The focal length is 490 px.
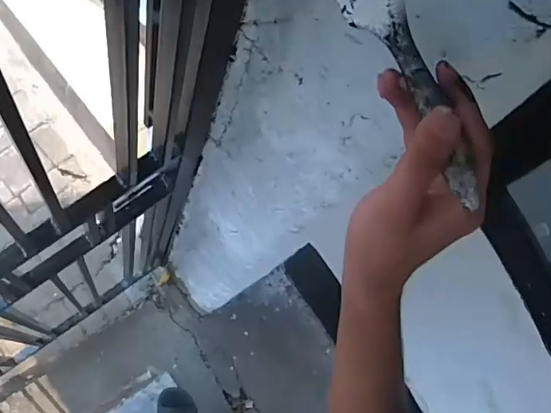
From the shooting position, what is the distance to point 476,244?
1.140 m

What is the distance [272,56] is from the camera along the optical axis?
22.55 inches

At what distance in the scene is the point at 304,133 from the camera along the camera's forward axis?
0.615 m

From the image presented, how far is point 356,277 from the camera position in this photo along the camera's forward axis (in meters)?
0.289

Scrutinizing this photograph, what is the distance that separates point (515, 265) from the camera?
3.394 feet

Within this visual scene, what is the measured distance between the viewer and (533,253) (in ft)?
3.260

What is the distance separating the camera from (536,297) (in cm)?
99.0
